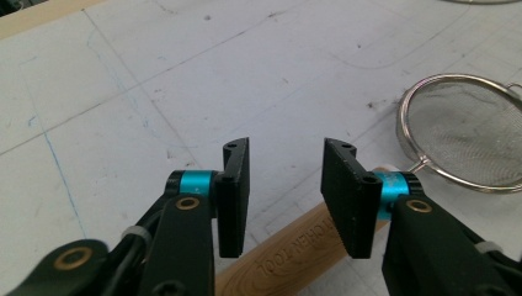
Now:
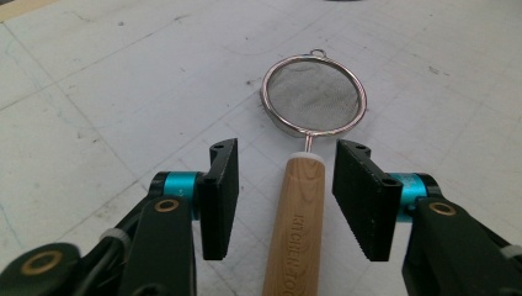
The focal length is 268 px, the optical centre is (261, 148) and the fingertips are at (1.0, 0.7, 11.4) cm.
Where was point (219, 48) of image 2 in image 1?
[327, 57]
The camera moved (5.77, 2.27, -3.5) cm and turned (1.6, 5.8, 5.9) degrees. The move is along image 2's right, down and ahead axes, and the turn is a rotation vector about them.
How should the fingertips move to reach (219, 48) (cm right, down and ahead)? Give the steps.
Same point in image 1: (327, 57)
Lens distortion: small
With the camera's turn undone = (327, 57) rotated by (-1.6, -5.8, -5.9) degrees = (289, 62)
Shift in x = 289 - 219 = 70 px
Pixels from centre = 289 - 261 = 28 px
Depth = (focal length × move right - pixels from centre × move ahead) / shift = (268 × 5.77 - 28 × (-3.5)) / 70 = (1546.36 - (-98)) / 70 = 1644.36 / 70 = 23.5 cm
Right of the camera = (x - centre x) × depth / focal length = (219 - 261) × 23.5 / 268 = -3.7 cm
Down from the camera = (y - centre y) × depth / focal length = (48 - 148) × 23.5 / 268 = -8.8 cm
Offset = (right, down, depth) - fingertips = (-3.7, -8.8, 23.5) - (1.0, 0.7, 11.4) = (-4.7, -9.5, 12.1) cm
Between the fingers? no
